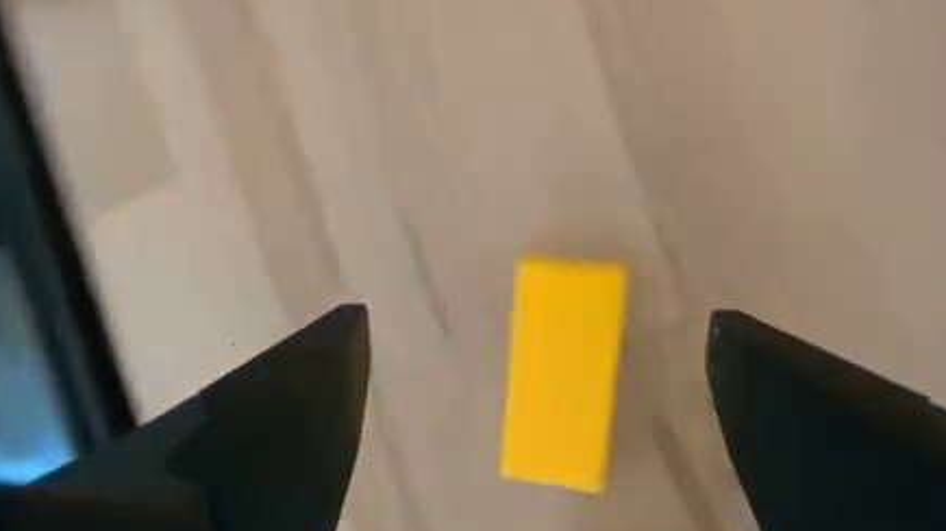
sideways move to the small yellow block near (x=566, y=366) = right: 14 mm
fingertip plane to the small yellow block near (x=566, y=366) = 68 mm
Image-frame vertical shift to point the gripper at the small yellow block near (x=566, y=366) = down
